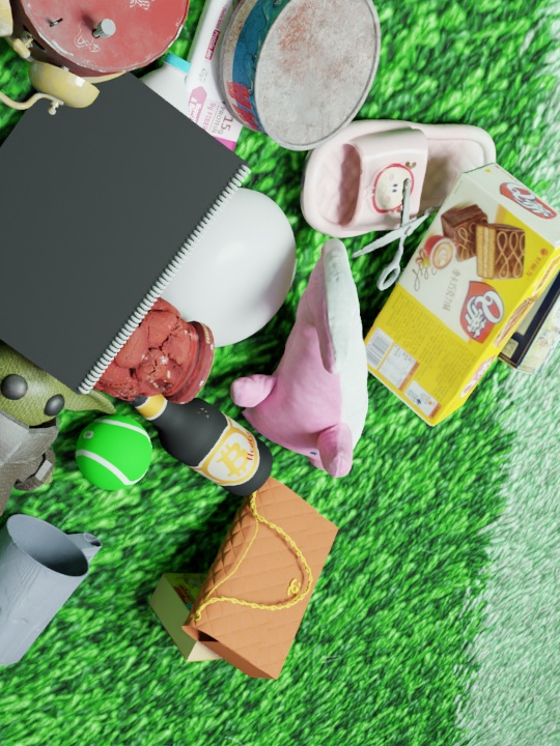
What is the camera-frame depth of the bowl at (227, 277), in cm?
81.6
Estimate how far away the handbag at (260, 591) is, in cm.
95.0
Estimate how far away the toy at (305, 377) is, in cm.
87.2
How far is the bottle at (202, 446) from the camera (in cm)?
86.9
